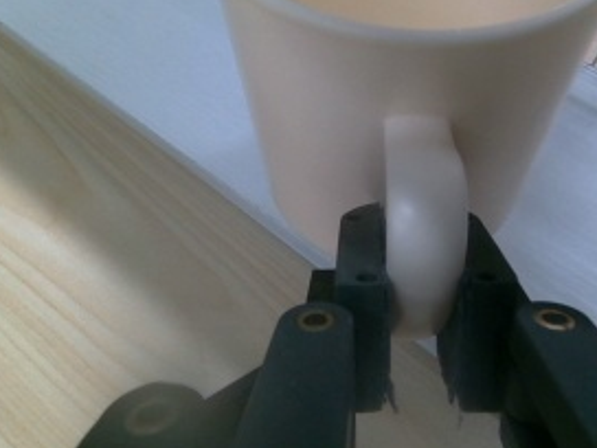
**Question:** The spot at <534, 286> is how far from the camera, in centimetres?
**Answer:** The spot at <534, 286> lies at roughly 15.2 cm from the camera.

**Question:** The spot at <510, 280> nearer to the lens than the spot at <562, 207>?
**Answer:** yep

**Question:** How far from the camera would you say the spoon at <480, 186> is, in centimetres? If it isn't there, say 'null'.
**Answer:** null

